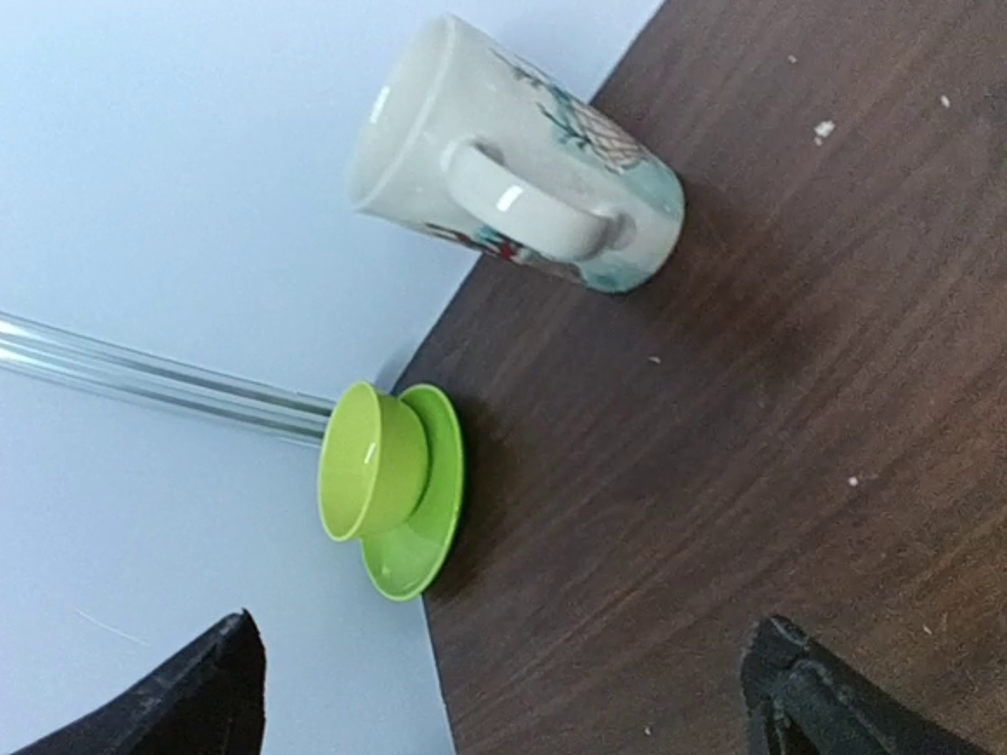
closest to lens, the green dish at [403, 556] or the mug at [480, 155]: the mug
the mug at [480, 155] aperture needed: 76 mm
